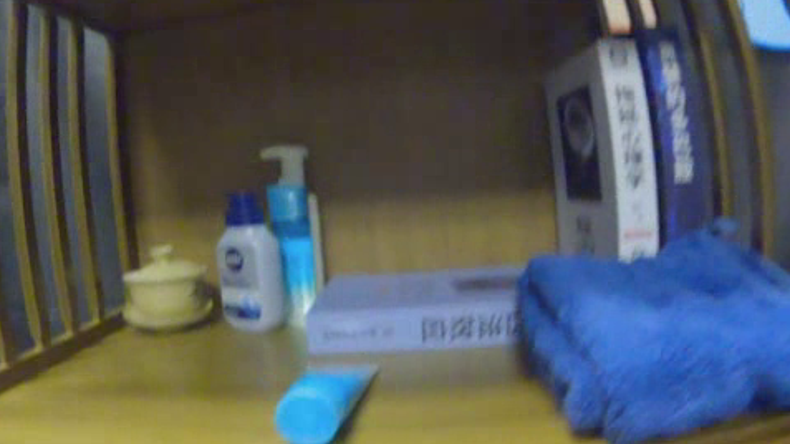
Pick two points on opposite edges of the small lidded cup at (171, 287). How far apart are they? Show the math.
True size ≈ 8.0 cm
Edge pixels: (125, 287), (211, 287)
Size in pixels = 211 - 125 = 86 px
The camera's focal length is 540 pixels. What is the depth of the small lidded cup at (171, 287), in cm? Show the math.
Depth = focal length * true size / size in pixels = 540 * 8.0 / 86 = 50.2 cm
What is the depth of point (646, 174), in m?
0.337
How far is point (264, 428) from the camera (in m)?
0.269
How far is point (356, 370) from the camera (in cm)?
33.5
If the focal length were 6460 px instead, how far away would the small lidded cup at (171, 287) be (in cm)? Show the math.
Depth = focal length * true size / size in pixels = 6460 * 8.0 / 86 = 600.9 cm
